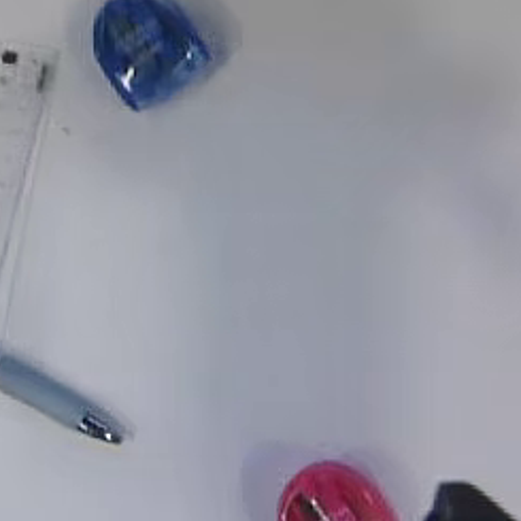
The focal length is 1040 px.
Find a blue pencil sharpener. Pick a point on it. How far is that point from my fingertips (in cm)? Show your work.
Where the fingertips would meet: pixel (175, 516), depth ≈ 12.1 cm
Blue pencil sharpener: pixel (149, 45), depth ≈ 37.7 cm
Ahead = object depth − fingertip depth = 37.7 − 12.1 = 25.6 cm
Right of the fingertips ≈ -1.2 cm
Down from the fingertips ≈ -11.6 cm
Distance = √(ahead² + right² + down²) = √(25.6² + (-1.2)² + (-11.6)²) = 28.1 cm
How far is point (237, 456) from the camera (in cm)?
38.0
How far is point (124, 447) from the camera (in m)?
0.389
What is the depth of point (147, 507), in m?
0.386
